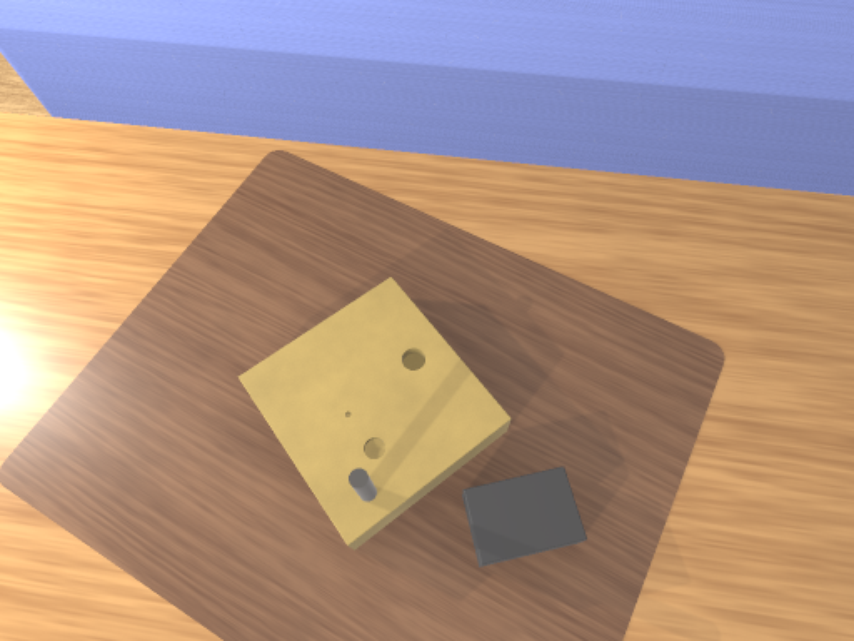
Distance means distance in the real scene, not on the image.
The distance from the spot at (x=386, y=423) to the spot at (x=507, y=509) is 10.4 cm.
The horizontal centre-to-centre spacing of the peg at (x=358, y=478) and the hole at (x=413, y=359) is 10.3 cm.
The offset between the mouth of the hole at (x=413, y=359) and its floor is 1.0 cm.
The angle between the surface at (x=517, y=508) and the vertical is 90 degrees.
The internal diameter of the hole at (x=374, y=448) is 1.6 cm.
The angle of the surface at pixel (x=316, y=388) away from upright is 90 degrees.
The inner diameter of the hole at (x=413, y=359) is 1.8 cm.
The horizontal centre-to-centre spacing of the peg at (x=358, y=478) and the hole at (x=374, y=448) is 3.1 cm.
